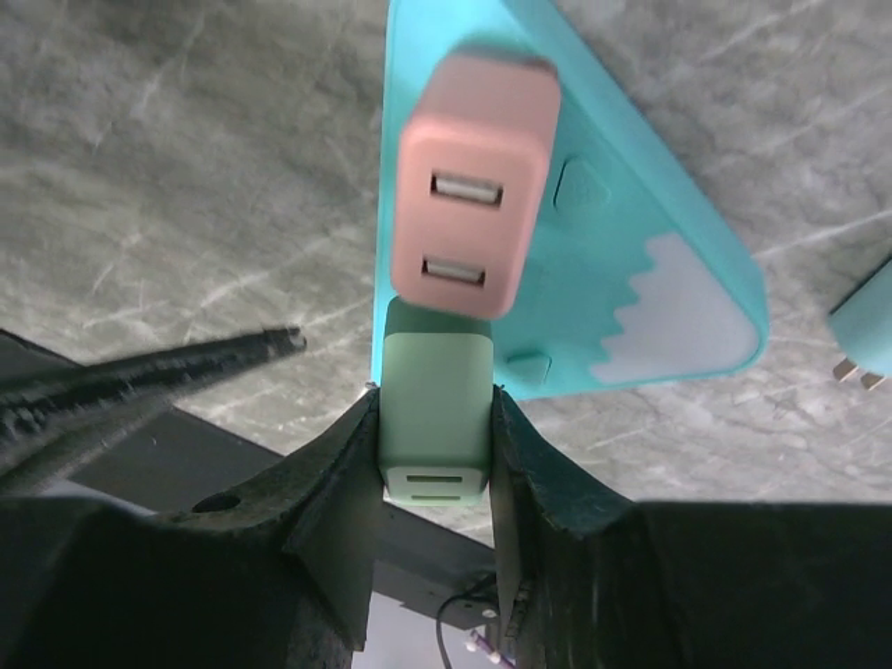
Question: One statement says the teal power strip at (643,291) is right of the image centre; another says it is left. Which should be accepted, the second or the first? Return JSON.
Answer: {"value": "the first"}

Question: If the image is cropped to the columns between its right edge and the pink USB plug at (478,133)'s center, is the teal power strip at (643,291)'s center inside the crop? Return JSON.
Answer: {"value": "yes"}

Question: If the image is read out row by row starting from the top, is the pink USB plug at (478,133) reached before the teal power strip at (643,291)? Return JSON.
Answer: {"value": "yes"}

